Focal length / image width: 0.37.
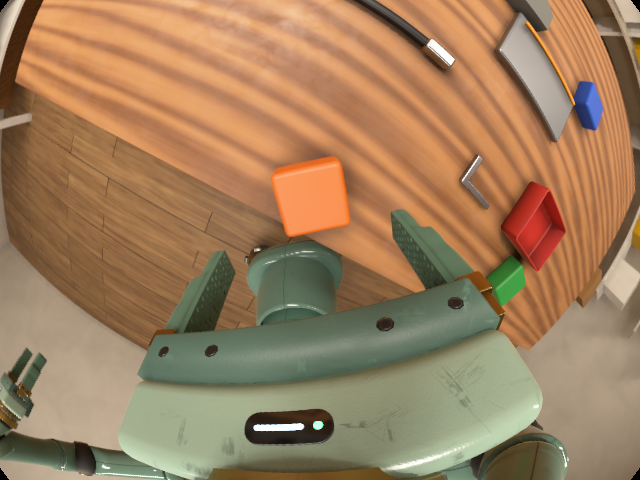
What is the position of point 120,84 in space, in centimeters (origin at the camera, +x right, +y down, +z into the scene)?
(-31.8, -24.8, 22.2)

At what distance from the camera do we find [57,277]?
131.2 centimetres

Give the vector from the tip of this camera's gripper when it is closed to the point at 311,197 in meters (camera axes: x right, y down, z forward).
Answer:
(-0.003, -0.055, 0.138)

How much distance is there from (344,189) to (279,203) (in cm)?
8.3

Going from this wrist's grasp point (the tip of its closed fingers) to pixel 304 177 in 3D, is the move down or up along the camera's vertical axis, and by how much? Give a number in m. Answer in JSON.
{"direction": "up", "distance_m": 0.078}

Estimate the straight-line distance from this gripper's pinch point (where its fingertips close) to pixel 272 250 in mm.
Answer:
938

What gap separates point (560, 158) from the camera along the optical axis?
314mm

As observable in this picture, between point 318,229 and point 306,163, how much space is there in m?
0.088

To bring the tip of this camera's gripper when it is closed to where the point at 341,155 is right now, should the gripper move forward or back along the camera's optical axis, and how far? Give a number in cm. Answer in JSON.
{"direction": "forward", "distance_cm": 16.3}

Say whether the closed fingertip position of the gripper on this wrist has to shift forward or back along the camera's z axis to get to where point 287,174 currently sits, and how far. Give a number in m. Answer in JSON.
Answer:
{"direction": "forward", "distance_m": 0.123}

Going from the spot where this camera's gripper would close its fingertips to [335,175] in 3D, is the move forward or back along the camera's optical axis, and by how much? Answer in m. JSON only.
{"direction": "forward", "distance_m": 0.126}

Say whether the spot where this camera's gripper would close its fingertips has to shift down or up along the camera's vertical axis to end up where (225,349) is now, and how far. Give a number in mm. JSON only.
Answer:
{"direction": "down", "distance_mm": 29}

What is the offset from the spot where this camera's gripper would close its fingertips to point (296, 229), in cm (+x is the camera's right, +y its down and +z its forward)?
(-2.3, -1.6, 15.8)

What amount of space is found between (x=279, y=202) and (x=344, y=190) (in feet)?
0.272

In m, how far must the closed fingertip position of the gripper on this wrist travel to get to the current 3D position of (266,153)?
0.208

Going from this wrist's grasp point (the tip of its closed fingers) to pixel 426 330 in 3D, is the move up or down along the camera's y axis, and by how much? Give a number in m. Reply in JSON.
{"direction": "down", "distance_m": 0.020}

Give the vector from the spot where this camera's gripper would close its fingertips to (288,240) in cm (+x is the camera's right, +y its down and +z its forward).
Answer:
(-16.3, 0.0, 112.4)

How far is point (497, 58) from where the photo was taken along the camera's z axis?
23.3 cm

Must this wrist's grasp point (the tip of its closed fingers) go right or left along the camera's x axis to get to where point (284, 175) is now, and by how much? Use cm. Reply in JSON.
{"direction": "left", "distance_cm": 3.5}

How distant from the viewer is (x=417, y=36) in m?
0.218
